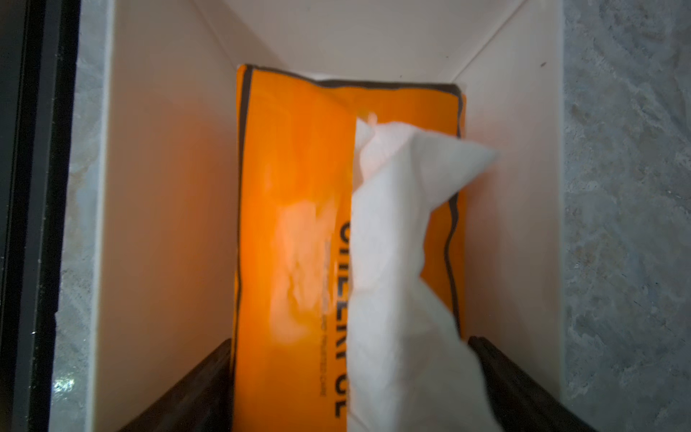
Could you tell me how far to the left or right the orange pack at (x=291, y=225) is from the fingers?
left 0.019 metres
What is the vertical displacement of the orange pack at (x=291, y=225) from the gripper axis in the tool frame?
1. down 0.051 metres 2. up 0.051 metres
2.
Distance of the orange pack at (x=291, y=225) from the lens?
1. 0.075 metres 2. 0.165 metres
1.
